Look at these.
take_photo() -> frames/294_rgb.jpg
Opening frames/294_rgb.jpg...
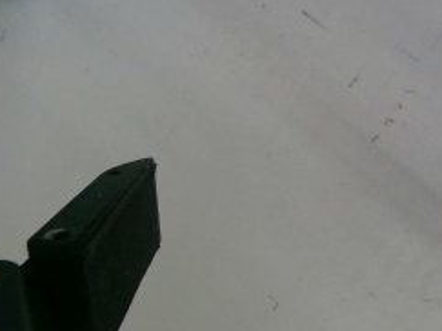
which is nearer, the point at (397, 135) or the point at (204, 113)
The point at (397, 135)
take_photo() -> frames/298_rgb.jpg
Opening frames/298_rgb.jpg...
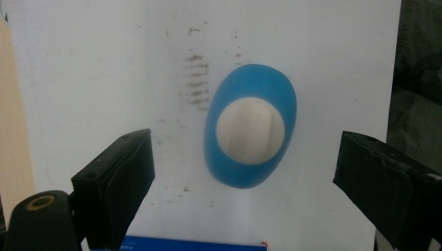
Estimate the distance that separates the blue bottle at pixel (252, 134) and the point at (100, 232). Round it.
Roughly 7 cm
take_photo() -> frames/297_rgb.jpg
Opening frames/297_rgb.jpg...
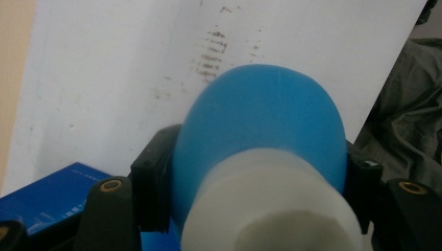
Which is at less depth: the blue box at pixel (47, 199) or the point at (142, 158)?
The point at (142, 158)
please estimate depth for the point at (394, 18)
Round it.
Roughly 30 cm
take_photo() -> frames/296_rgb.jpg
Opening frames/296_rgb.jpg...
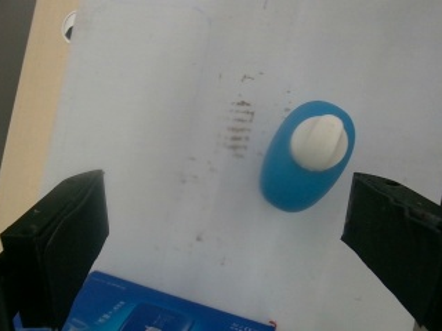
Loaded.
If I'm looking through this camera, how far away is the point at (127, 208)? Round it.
Roughly 40 cm
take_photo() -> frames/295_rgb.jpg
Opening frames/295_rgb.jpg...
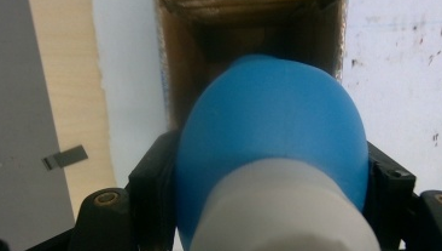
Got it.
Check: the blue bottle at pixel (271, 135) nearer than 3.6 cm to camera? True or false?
False
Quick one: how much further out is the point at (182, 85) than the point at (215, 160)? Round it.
Roughly 11 cm
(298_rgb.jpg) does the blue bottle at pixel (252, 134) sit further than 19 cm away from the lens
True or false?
False
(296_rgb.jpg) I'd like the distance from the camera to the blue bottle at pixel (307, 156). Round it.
Roughly 19 cm
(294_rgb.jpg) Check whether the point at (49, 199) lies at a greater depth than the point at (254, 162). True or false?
True
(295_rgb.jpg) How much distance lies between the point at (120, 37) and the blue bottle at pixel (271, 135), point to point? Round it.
Roughly 30 cm
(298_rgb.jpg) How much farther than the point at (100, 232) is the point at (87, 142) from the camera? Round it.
Roughly 26 cm
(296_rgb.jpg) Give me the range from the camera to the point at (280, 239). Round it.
Roughly 37 cm
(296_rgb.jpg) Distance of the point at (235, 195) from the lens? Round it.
Roughly 38 cm
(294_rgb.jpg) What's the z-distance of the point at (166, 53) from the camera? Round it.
Roughly 23 cm
